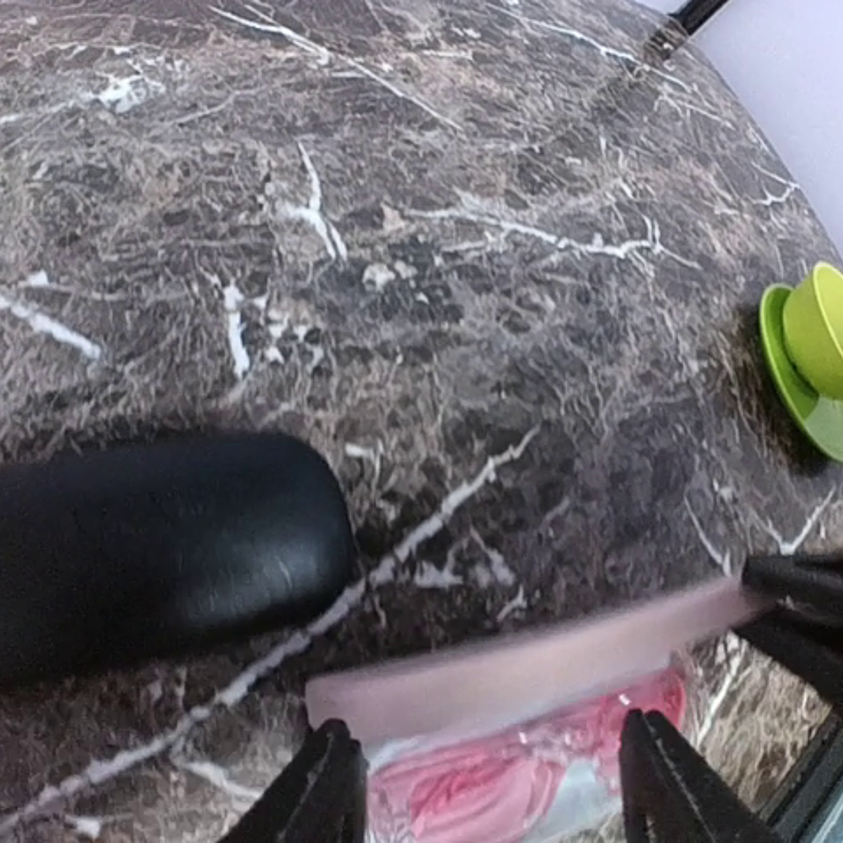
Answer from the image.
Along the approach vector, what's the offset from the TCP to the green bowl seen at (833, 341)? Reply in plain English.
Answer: Along the tool axis, the green bowl sits beyond the tool tip by 0.295 m.
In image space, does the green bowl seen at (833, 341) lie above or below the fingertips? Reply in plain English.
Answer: In the image, the green bowl seen at (833, 341) is above the fingertips.
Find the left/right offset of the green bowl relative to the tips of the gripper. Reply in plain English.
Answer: The arm's lateral step to align the jaws with the green bowl is 0.239 m to the right.
